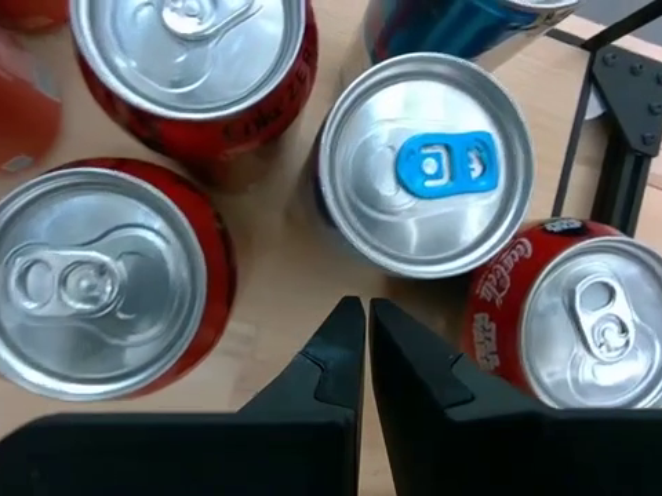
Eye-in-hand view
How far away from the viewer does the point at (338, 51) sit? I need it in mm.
235 mm or so.
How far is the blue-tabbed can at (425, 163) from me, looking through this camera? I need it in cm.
Looks like 10.4 cm.
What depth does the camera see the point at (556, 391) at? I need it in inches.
4.8 in or so.
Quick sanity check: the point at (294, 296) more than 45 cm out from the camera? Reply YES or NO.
NO.
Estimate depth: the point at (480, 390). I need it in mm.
The depth is 63 mm.
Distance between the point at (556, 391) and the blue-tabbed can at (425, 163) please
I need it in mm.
Around 73 mm, point to point.
